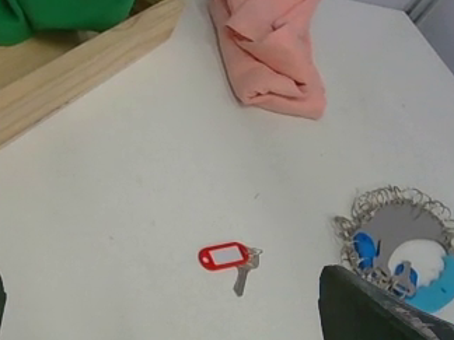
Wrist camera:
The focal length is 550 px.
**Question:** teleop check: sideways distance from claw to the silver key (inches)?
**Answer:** Right by 3.1 inches

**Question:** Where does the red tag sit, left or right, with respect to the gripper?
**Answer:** Right

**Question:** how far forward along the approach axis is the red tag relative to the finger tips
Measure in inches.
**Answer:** 7.3 inches

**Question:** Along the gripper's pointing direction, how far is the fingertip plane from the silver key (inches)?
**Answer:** 7.4 inches

